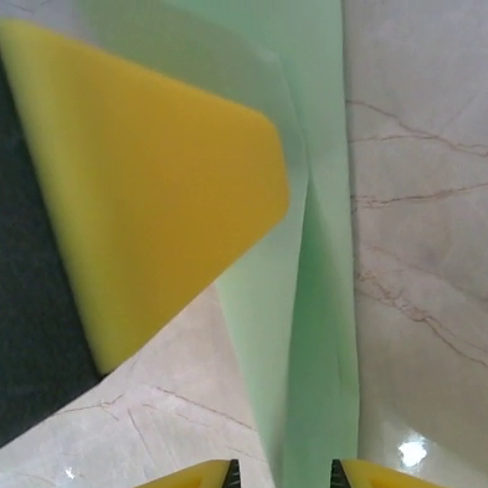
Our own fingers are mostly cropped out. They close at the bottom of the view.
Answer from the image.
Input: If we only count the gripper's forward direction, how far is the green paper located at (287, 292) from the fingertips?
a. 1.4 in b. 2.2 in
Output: a
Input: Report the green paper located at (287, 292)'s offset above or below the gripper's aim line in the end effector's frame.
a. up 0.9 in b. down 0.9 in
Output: a
